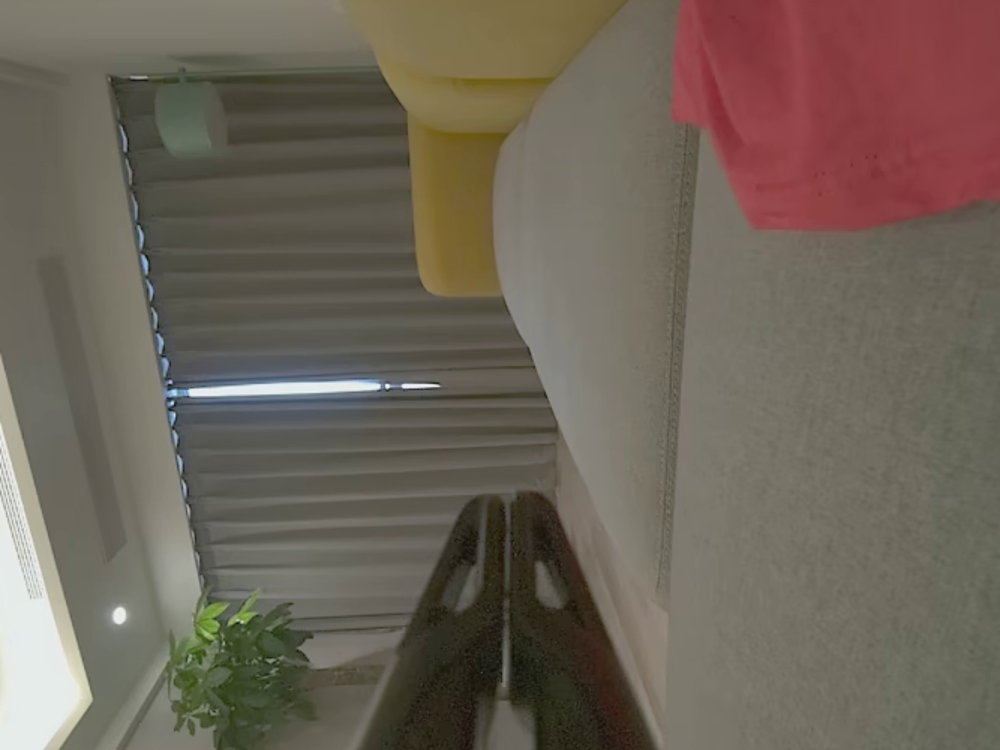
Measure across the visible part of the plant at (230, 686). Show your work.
Real span ~ 60.6 cm
Opposite edges: (168, 693), (304, 680)
Apparent span = sqrt((304 - 168)**2 + (693 - 680)**2) = 137 px
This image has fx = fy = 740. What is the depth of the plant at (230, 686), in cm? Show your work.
Distance from the camera = focal length * real span / apparent span = 740 * 60.6 / 137 = 327.3 cm
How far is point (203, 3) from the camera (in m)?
2.048
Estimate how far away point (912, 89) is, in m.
0.143
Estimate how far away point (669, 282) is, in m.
0.553
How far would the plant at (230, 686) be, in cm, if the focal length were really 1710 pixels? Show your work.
Distance from the camera = focal length * real span / apparent span = 1710 * 60.6 / 137 = 756.4 cm
